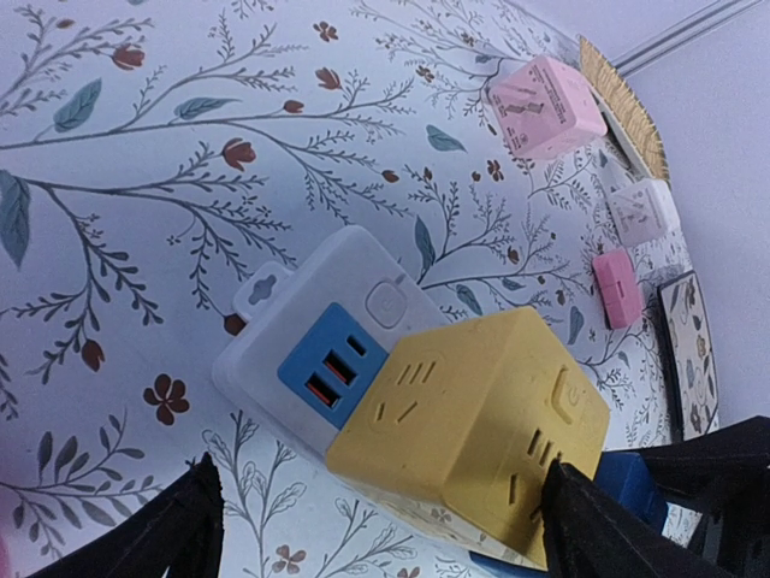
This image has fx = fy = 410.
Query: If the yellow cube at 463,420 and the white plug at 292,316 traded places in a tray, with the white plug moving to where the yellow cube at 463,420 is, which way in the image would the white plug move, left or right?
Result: right
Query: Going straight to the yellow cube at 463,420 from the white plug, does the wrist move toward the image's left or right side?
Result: right
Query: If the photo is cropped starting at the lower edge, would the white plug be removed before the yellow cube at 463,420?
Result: no
